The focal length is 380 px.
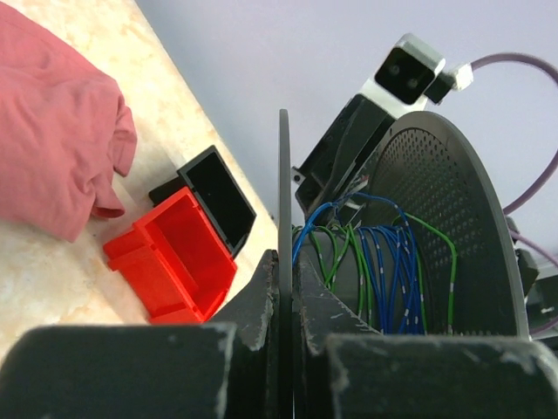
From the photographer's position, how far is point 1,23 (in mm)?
451

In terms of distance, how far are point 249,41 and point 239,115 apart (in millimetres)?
159

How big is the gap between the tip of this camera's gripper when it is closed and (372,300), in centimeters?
4.4

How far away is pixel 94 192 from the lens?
16.60 inches

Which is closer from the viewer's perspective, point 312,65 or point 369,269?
point 369,269

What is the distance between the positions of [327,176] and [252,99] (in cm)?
57.0

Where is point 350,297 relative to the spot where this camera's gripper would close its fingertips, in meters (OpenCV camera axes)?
(0.027, 0.018, 0.012)

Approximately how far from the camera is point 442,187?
152 millimetres

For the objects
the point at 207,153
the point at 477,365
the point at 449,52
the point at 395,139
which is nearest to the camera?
the point at 477,365

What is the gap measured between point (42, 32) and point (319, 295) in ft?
1.883

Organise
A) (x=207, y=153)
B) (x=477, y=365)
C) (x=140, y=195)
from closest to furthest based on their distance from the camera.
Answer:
(x=477, y=365) → (x=140, y=195) → (x=207, y=153)

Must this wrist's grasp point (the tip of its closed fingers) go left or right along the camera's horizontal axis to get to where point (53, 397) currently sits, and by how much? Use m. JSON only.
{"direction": "left", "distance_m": 0.021}

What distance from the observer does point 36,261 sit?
39.3 centimetres

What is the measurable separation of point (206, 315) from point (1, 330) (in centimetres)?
23.0

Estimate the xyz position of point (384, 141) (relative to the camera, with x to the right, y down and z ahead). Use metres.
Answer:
(0.062, -0.040, 0.222)

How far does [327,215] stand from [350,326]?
0.189 metres

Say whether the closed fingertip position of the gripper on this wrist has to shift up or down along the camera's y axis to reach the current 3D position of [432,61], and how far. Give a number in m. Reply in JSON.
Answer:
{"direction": "up", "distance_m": 0.135}

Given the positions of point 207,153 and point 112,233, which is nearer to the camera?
point 112,233

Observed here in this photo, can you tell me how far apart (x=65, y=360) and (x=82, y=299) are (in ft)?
1.463

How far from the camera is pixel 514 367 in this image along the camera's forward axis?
31mm

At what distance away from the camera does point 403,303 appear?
6.29 inches

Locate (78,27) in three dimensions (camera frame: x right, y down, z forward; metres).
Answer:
(-0.299, -0.272, 0.563)

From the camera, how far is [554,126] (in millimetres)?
709

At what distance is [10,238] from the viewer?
37.9 centimetres

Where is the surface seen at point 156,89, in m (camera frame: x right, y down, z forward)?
(-0.218, -0.214, 0.674)

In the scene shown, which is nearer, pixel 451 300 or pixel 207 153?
pixel 451 300

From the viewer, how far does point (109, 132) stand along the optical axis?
476 mm
